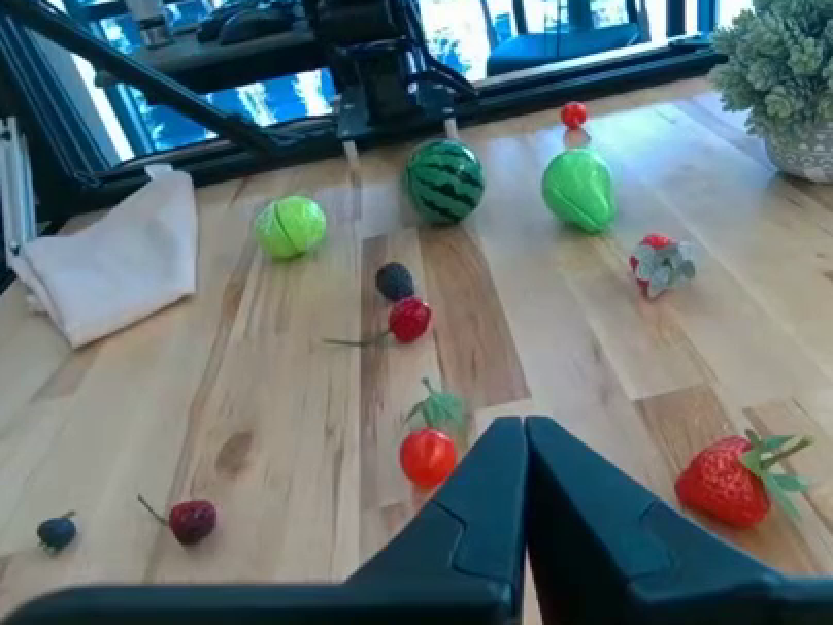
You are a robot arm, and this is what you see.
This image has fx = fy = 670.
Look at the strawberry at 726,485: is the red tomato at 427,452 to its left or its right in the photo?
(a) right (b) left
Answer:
(b) left
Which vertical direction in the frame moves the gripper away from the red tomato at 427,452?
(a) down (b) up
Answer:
(b) up
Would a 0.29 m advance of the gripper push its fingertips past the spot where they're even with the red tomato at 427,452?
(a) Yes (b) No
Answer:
(a) Yes
